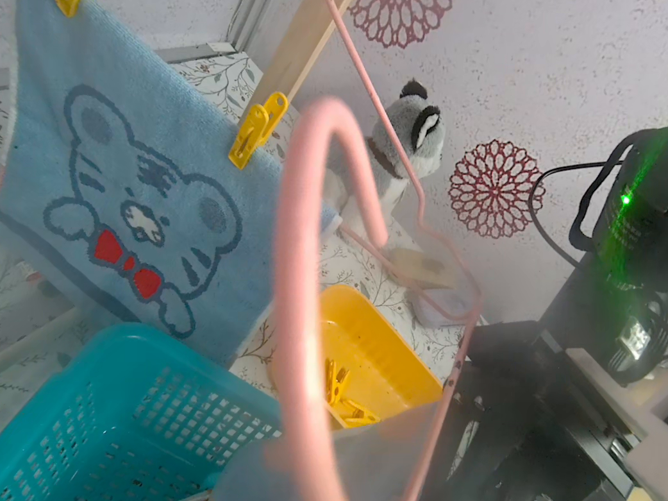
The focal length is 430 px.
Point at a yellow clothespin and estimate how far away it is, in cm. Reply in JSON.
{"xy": [265, 114], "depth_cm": 27.2}
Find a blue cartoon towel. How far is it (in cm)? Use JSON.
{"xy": [127, 208], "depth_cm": 35.4}
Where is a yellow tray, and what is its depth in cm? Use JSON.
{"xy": [393, 384], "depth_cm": 59.7}
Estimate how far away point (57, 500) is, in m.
0.325
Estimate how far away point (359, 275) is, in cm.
66.1
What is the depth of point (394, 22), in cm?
72.0
